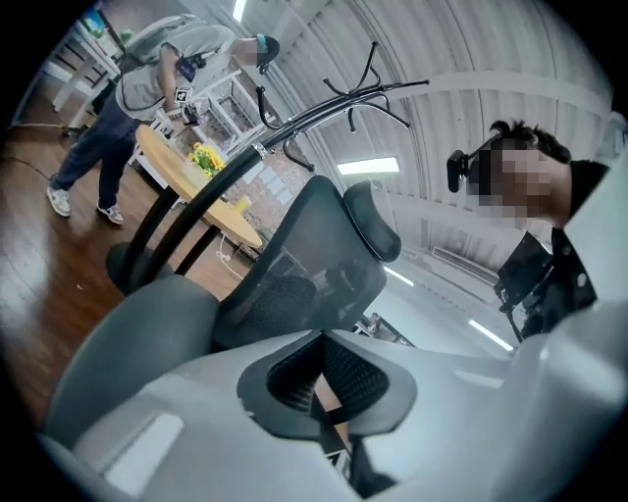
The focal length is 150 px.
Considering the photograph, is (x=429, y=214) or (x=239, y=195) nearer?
(x=429, y=214)

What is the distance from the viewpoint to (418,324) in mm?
3018

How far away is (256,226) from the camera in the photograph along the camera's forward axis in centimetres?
258.2

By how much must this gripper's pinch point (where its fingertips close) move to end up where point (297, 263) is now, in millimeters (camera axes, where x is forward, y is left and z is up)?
(267, 59, 30)

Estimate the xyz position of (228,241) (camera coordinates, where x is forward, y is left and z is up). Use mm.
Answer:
(2349, 1555, 219)

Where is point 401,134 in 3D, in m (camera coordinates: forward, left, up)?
(1.431, -1.069, 1.523)

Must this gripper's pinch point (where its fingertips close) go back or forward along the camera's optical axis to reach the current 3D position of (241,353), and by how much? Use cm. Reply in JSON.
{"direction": "back", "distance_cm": 4.3}

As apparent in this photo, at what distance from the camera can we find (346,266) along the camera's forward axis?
48.5 centimetres

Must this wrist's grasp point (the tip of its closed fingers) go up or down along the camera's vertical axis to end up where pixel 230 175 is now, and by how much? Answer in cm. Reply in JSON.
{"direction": "up", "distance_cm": 24.5}

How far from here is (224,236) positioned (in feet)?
7.56

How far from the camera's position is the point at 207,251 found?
1.65 metres

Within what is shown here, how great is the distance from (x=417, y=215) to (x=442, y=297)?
91.11 inches

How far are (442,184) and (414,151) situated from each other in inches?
22.09

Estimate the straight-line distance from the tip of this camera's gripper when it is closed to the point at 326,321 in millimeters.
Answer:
384

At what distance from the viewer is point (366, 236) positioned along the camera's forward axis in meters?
0.51

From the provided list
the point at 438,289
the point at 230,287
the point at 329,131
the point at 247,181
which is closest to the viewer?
the point at 247,181

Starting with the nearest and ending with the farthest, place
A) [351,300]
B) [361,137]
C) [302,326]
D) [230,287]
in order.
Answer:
[302,326]
[351,300]
[230,287]
[361,137]

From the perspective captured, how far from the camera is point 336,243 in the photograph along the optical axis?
0.45 m

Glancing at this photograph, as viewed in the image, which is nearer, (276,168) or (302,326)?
(302,326)

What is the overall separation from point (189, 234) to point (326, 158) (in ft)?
8.32

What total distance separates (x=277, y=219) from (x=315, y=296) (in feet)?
8.33

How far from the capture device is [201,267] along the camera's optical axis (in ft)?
4.36

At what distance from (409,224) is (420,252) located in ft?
1.87

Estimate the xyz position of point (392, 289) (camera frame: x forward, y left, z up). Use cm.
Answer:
(376.0, -203.6, -97.4)

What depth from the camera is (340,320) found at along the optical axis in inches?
19.30

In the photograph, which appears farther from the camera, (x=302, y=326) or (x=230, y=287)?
(x=230, y=287)

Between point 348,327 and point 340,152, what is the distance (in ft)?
9.35
